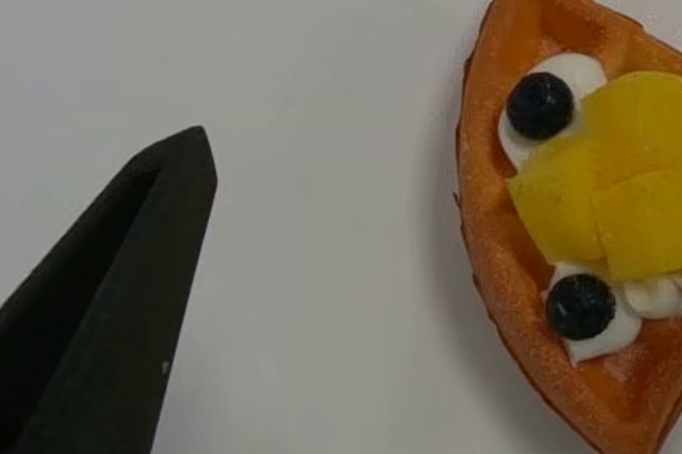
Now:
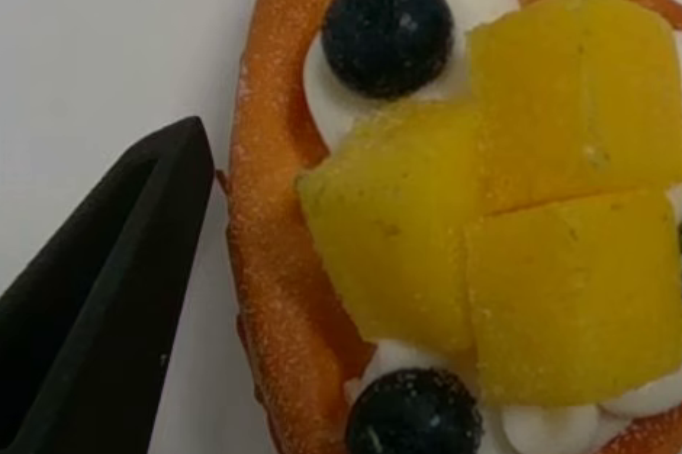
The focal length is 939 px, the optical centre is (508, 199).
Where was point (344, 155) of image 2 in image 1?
[526, 170]
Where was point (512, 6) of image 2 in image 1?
[603, 82]
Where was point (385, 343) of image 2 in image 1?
[559, 264]
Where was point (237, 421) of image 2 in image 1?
[476, 343]
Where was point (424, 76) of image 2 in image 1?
[561, 125]
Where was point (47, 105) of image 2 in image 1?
[346, 174]
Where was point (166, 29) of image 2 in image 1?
[406, 122]
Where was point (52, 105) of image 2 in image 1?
[349, 174]
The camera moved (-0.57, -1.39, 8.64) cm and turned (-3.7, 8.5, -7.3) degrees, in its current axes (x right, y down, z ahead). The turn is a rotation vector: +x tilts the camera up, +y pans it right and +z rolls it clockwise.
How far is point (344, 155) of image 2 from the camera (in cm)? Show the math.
In image 1: (526, 170)
Lens distortion: small
With the camera's turn undone = (526, 170) rotated by (3.7, -8.5, 7.3) degrees = (394, 102)
Shift in y = 102 - 155 = -53 px
Pixels from centre = 102 - 199 = -97 px
Depth = (focal length * move down - pixels from centre * move ahead) / shift = (939 * (-1.39) - (-97) * 8.64) / (-53) = (-1305.21 - (-838.08)) / (-53) = -467.13 / (-53) = 8.8 cm
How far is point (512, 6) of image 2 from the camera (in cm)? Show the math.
In image 1: (603, 82)
Lens distortion: small
With the camera's turn undone = (603, 82) rotated by (3.7, -8.5, 7.3) degrees = (482, 25)
Shift in x = 482 - 512 = -30 px
Pixels from centre = 482 - 508 = -26 px
Depth = (focal length * move right - pixels from centre * move ahead) / shift = (939 * (-0.57) - (-26) * 8.64) / (-30) = (-535.23 - (-224.64)) / (-30) = -310.59 / (-30) = 10.4 cm
